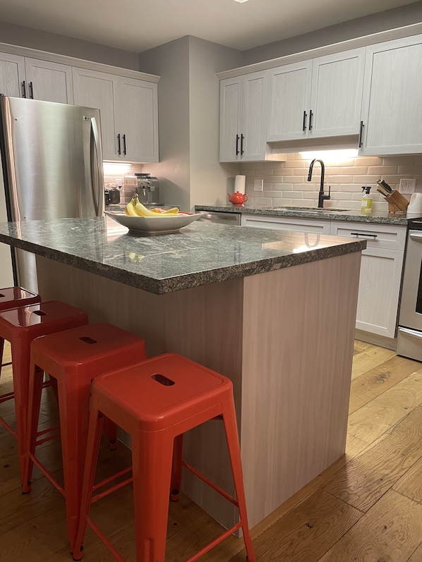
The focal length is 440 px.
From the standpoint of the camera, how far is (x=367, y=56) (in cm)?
332

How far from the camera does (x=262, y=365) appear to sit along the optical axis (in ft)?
4.64

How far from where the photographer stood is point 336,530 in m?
1.49

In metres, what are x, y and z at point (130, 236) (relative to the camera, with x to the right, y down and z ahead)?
(-0.32, -0.18, 1.74)

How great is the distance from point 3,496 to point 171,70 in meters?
4.02

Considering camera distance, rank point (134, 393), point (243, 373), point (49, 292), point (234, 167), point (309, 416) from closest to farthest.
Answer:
point (134, 393)
point (243, 373)
point (309, 416)
point (49, 292)
point (234, 167)

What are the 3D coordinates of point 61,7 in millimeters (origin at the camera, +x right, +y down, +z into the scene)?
(-1197, -2196, 3494)

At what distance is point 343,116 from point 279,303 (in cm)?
269

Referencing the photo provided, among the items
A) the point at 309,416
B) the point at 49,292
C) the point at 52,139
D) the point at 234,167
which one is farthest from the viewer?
the point at 234,167

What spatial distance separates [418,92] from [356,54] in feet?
2.02

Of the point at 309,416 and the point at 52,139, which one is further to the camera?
the point at 52,139

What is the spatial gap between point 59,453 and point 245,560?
3.04 feet

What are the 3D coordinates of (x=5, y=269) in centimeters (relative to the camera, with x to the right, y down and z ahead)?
(-162, -9, 344)

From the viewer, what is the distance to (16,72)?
143 inches

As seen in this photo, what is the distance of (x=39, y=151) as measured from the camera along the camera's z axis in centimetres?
340

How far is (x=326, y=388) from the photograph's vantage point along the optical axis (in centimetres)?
172

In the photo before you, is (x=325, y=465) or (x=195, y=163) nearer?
(x=325, y=465)

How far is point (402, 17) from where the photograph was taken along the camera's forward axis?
345 centimetres

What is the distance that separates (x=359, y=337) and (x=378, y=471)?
1.65 metres

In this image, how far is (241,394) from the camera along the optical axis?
136 centimetres

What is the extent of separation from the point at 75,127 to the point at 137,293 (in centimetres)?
243

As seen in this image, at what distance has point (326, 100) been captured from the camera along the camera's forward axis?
3629 millimetres

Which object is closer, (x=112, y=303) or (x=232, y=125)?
(x=112, y=303)
